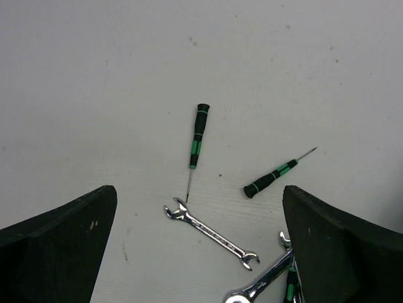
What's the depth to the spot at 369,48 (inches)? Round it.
21 in
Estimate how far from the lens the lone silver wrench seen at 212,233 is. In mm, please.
372 mm
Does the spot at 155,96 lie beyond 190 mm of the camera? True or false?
true
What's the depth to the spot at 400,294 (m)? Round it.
0.06 m
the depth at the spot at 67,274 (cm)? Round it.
10 cm
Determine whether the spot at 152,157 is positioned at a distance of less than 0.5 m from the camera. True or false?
true
